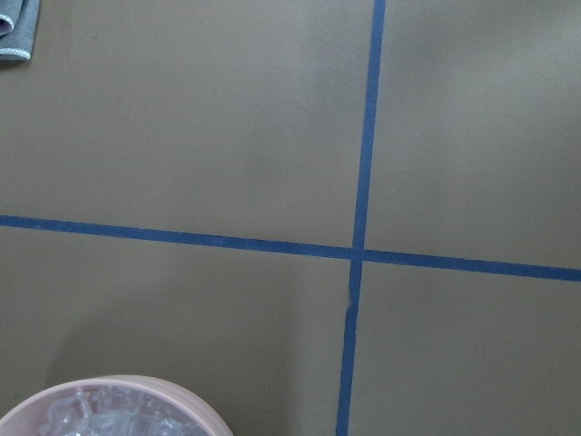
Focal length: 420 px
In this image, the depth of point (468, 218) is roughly 356 millimeters.
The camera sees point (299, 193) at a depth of 369 millimeters.
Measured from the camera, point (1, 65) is 401 millimeters away.
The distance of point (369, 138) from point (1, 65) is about 357 millimeters.
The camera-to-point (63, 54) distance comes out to 397 millimeters.
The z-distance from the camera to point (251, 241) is 368 millimeters.
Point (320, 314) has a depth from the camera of 358 millimeters.
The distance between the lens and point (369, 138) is 368 millimeters.
